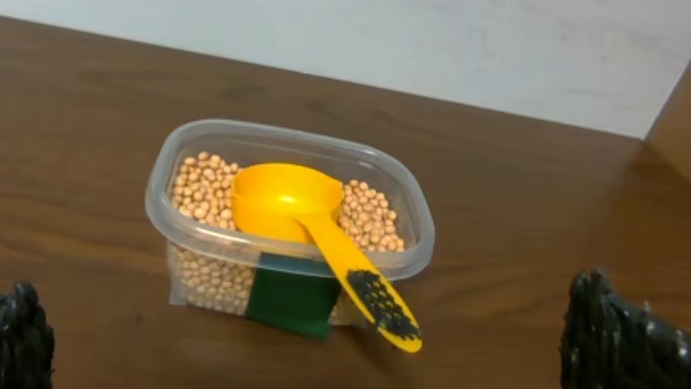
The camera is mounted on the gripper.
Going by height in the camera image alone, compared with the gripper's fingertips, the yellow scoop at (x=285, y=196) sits higher.
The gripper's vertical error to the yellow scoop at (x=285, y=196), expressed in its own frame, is 0.079 metres down.
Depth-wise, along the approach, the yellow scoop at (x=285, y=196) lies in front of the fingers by 0.196 metres.
